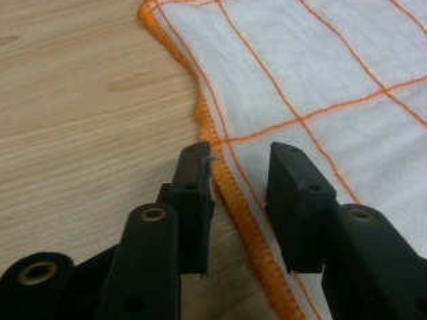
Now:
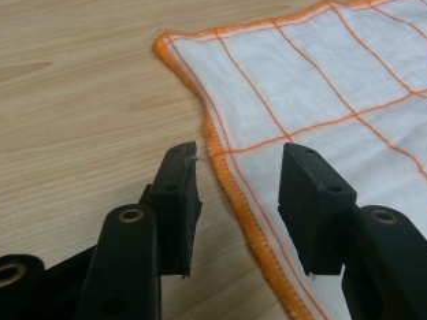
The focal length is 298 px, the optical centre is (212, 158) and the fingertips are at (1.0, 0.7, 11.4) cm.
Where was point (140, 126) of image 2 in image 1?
[120, 111]
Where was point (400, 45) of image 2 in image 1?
out of view
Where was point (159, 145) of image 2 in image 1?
[142, 134]
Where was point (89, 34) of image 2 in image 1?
[64, 2]
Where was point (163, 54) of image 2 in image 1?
[149, 21]
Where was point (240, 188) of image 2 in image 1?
[238, 185]
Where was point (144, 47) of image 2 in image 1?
[128, 14]
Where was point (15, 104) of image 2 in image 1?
out of view
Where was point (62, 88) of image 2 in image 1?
[29, 66]
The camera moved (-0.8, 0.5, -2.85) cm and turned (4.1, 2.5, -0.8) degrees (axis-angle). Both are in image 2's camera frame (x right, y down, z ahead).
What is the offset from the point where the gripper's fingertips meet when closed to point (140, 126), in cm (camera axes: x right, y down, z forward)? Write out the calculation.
In image 1: (120, 111)
Lens distortion: small
With the camera's turn undone = (120, 111) rotated by (-4.1, -2.5, 0.8) degrees = (107, 131)
Shift in x = 107 − 140 = -33 px
Pixels from centre = 107 − 212 = -105 px
Depth = (focal length × move right − pixels from centre × move ahead) ÷ shift = (298 × (-0.8) − (-105) × (-2.85)) ÷ (-33) = (-238.4 − 299.25) ÷ (-33) = -537.65 ÷ (-33) = 16.3 cm
Right of the camera = (x − centre x) × depth ÷ focal length = (140 − 212) × 16.3 ÷ 298 = -3.9 cm
Down from the camera = (y − centre y) × depth ÷ focal length = (126 − 158) × 16.3 ÷ 298 = -1.8 cm
From the fingertips = (right, down, depth) − fingertips = (-3.9, -1.8, 16.3) − (1.0, 0.7, 11.4) = (-4.9, -2.5, 4.9) cm
Would closing now pinch that exact spot? no
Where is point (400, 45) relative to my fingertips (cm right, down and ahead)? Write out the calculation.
In image 1: out of view, so can't triangulate
Estimated depth ≈ 20.8 cm
Right of the camera ≈ 13.3 cm
Down from the camera ≈ -8.0 cm
From the fingertips = (right, down, depth) − fingertips = (13.3, -8.0, 20.8) − (1.0, 0.7, 11.4) = (12.3, -8.7, 9.4) cm
Would closing now pinch that exact spot? no
